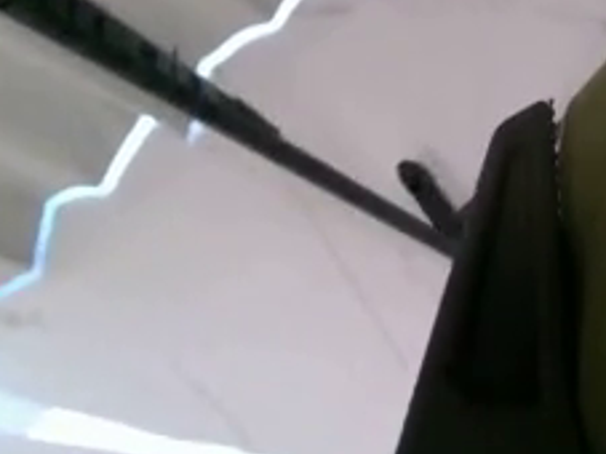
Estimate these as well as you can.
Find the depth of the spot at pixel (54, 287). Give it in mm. 1639
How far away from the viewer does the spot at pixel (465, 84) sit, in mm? 1277
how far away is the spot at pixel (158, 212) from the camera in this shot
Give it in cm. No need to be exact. 155
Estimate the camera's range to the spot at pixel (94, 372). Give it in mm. 1520
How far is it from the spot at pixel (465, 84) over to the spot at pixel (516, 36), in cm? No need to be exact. 10
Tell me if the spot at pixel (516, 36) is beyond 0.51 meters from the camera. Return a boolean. True
